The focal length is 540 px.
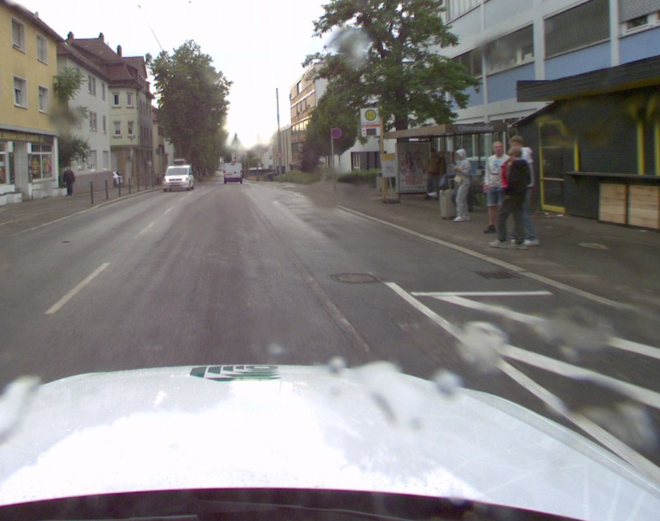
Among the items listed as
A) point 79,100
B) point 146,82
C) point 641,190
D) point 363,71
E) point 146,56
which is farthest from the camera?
point 146,82

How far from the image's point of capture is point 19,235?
12.0 m

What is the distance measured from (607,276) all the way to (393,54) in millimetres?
15067

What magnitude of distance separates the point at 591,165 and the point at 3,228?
14379 mm

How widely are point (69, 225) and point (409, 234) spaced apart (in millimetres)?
9010

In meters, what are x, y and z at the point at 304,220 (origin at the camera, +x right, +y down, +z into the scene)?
(-0.83, -1.11, 14.96)

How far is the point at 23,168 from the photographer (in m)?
24.6

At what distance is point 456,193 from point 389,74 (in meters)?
7.99

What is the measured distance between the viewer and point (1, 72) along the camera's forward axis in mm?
20697

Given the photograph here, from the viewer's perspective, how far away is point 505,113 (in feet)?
78.4

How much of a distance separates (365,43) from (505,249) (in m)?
16.1

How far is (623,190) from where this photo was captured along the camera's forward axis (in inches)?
464

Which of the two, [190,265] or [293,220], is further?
[293,220]

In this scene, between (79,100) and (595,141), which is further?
(79,100)

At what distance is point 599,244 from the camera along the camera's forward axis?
10.1 metres

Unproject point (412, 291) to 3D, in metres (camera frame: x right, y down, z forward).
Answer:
(0.90, 0.33, 6.89)

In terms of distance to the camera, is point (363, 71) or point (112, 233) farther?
point (363, 71)

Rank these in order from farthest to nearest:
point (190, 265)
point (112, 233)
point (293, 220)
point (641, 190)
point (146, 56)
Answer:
point (146, 56)
point (293, 220)
point (112, 233)
point (641, 190)
point (190, 265)

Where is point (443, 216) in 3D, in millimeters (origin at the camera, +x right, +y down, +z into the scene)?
(2704, -1171, 14425)

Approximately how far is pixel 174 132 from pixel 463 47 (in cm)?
3847

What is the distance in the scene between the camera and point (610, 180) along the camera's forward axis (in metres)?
12.2

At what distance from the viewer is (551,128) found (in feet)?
51.1

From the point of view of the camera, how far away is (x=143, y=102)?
2498 inches
